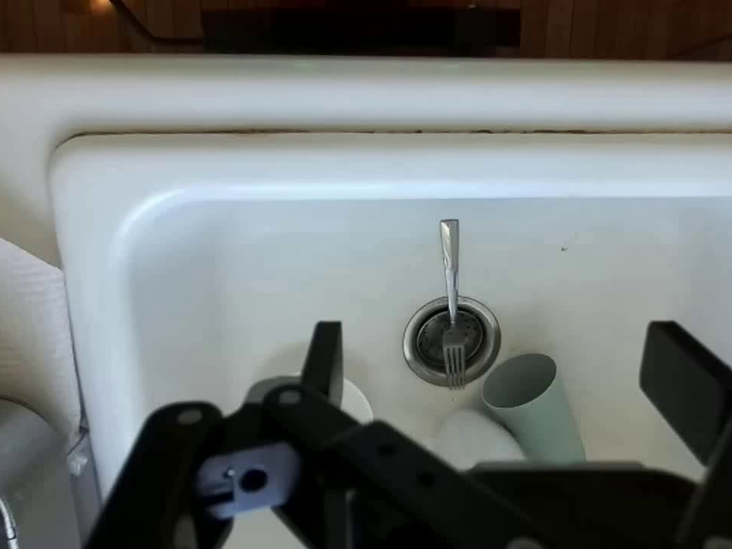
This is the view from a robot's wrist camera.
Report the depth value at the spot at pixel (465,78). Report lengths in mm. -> ~382 mm
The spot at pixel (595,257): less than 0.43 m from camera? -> No
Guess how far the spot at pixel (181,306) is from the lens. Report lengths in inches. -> ~20 in
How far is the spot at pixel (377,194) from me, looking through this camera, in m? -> ~0.39 m
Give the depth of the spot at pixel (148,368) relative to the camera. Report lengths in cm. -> ~43 cm
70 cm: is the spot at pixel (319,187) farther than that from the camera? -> No
